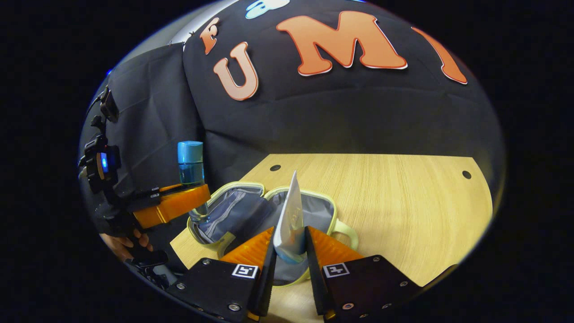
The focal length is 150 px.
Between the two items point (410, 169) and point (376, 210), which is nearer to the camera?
point (376, 210)

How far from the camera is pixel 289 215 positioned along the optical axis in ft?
0.390

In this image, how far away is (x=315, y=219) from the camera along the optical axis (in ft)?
1.115

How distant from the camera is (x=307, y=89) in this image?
420mm

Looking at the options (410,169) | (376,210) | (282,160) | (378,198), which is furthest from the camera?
(282,160)

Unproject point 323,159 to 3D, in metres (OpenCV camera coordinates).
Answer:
(0.144, -0.026, 0.598)

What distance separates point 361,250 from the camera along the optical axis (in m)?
0.228

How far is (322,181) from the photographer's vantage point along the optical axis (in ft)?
1.568

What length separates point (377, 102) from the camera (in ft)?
1.141

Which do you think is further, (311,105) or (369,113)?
(311,105)

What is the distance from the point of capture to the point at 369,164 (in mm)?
476

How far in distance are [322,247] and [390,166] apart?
47.4 cm

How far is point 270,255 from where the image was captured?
85mm

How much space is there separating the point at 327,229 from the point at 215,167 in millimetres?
801

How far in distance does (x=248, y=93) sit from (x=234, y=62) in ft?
0.620

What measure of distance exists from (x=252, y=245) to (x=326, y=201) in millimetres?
252

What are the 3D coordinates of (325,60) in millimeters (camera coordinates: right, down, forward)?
(108, -360, 313)

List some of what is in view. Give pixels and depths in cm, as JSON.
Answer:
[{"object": "open suitcase", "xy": [233, 203], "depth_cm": 43.3}, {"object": "tube", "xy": [290, 220], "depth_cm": 11.7}]
